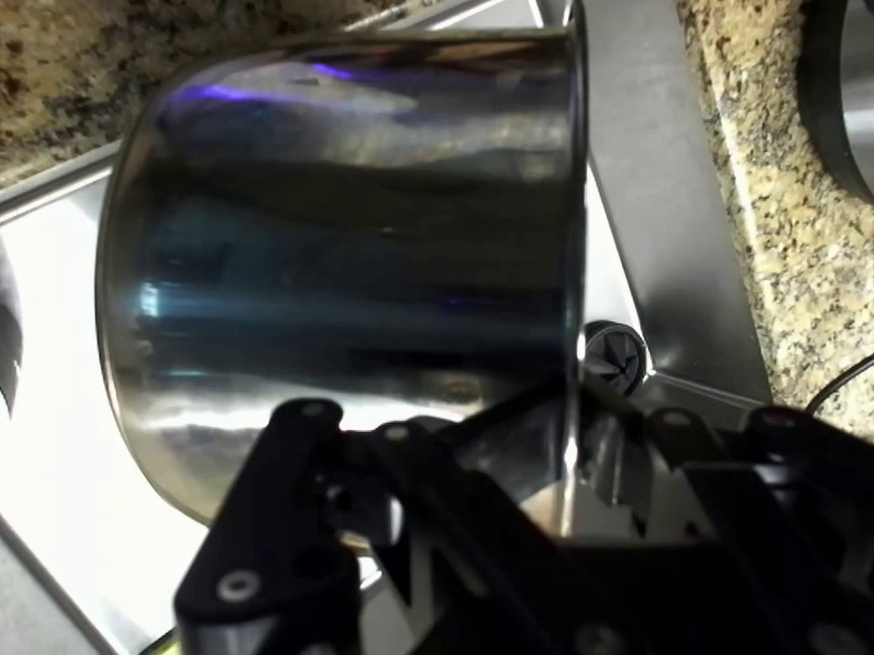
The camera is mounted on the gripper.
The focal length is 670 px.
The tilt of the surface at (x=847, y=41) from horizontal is 78 deg.
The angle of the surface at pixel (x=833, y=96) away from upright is 15 deg.
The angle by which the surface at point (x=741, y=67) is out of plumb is 90 deg.
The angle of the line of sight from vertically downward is 29 deg.
